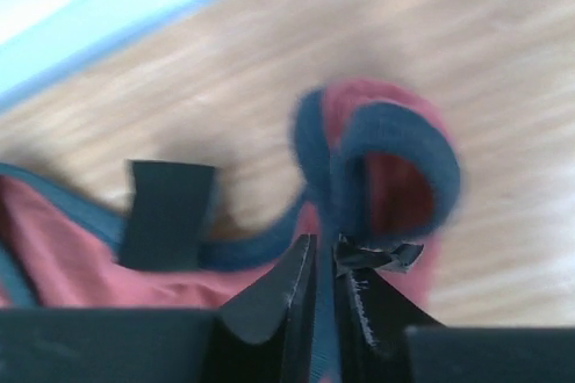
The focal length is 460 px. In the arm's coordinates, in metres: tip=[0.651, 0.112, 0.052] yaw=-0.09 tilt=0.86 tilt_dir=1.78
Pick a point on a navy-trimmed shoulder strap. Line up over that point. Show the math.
Navy-trimmed shoulder strap: at (358, 164)
Spot straight below the gripper: (347, 234)
Gap right in the picture ≈ 0.011 m
Gap up in the picture ≈ 0.027 m
Picture right, in the arm's axes = (cos(yaw), sin(yaw)) = (cos(-0.09), sin(-0.09)) = (0.996, -0.090)
Picture up, in the arm's axes = (-sin(yaw), cos(yaw)) = (0.090, 0.996)
Move = gap right · picture right + gap up · picture up = 0.011 · (0.996, -0.090) + 0.027 · (0.090, 0.996) = (0.013, 0.026) m
Goal = tip + move = (0.651, 0.112) + (0.013, 0.026) = (0.664, 0.138) m
Length of the move = √(0.013² + 0.026²) = 0.029 m
Lined up before the move (within 0.02 m)? 0.029 ≥ 0.02, so no
